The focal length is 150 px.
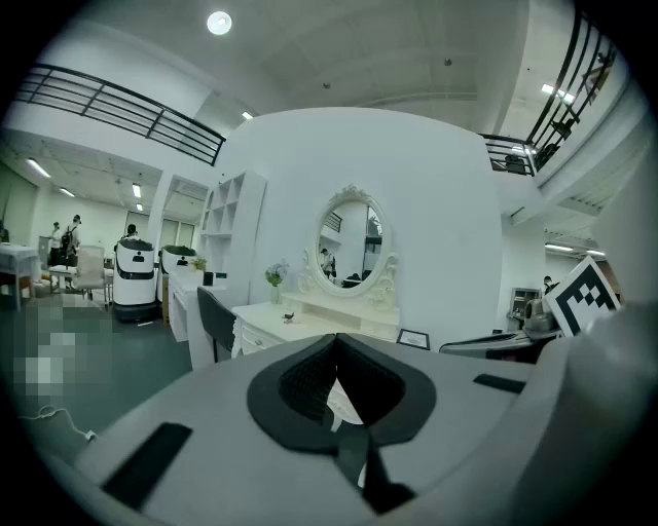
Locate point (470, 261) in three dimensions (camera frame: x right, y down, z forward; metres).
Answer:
(0.725, 0.006, 0.637)

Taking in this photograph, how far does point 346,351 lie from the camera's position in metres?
0.09

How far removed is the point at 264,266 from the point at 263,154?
4.666ft

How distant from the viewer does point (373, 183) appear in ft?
3.05

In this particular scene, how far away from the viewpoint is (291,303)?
96.7 cm

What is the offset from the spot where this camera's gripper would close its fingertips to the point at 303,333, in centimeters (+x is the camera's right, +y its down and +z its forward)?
(-12.5, 28.1, 55.5)

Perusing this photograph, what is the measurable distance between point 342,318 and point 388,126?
1.39 m

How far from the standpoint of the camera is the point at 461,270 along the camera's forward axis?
658 mm

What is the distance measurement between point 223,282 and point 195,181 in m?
2.56

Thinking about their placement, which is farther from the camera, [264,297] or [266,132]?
[266,132]

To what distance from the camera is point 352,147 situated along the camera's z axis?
1031mm

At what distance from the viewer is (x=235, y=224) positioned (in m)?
1.27

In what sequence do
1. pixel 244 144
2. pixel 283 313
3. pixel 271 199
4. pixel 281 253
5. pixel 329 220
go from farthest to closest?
pixel 244 144 > pixel 271 199 > pixel 281 253 > pixel 329 220 > pixel 283 313

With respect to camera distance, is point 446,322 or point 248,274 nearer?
point 446,322

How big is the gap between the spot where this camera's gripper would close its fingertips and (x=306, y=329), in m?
0.68

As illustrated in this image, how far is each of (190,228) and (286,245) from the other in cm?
426.6

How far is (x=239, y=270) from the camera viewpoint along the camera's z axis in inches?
52.77

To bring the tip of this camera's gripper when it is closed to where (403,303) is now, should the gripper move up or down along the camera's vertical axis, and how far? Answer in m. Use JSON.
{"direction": "down", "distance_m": 0.184}

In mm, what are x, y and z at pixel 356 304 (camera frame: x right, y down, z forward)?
(157, 261, 883)

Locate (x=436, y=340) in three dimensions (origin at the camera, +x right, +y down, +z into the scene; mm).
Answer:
(569, 428, 675)

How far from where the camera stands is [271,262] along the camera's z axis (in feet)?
4.35

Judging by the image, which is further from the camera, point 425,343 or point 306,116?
point 306,116

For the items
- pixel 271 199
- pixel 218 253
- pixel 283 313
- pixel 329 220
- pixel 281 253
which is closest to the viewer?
pixel 283 313

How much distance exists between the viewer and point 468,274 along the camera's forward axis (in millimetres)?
637

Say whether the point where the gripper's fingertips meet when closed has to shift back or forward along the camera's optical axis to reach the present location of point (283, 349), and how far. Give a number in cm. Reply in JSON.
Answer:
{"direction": "back", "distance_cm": 2.7}

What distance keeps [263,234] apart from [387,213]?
1122mm

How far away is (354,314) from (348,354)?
28.22 inches
